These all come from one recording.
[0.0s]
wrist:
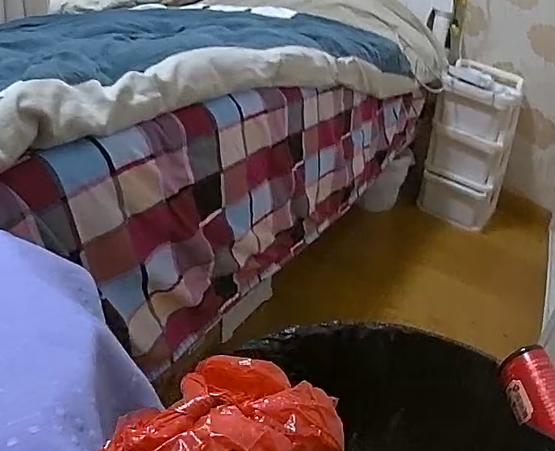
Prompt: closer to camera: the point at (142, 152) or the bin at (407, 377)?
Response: the bin at (407, 377)

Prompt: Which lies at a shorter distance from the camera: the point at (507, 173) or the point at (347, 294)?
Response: the point at (347, 294)

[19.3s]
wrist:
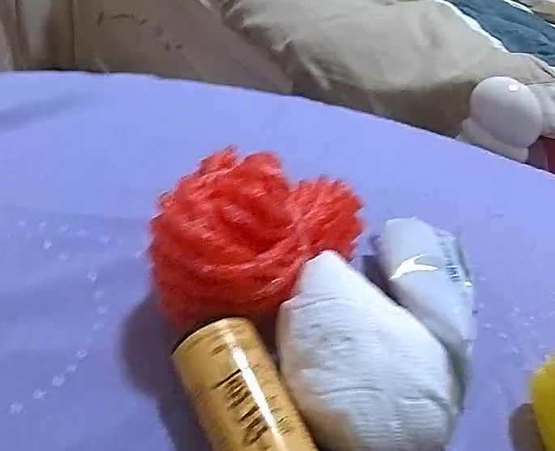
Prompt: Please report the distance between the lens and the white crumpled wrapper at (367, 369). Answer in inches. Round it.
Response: 5 inches

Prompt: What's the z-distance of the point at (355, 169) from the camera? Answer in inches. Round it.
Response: 10 inches

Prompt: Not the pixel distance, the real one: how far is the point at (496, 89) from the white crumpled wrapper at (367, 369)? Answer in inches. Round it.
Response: 12 inches

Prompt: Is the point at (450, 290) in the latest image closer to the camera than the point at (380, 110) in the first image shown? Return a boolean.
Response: true

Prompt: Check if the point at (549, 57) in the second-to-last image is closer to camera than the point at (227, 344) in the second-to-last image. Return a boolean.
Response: false

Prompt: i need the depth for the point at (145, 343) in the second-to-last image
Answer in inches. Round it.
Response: 24 inches

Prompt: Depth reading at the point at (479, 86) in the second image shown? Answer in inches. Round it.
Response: 14 inches

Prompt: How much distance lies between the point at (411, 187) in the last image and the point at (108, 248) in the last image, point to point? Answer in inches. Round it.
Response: 6 inches

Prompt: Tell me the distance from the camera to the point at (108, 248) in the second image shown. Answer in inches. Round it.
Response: 7 inches

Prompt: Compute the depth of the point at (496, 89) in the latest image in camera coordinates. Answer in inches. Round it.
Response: 13 inches

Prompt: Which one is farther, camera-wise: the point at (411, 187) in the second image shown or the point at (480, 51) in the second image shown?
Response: the point at (480, 51) in the second image shown

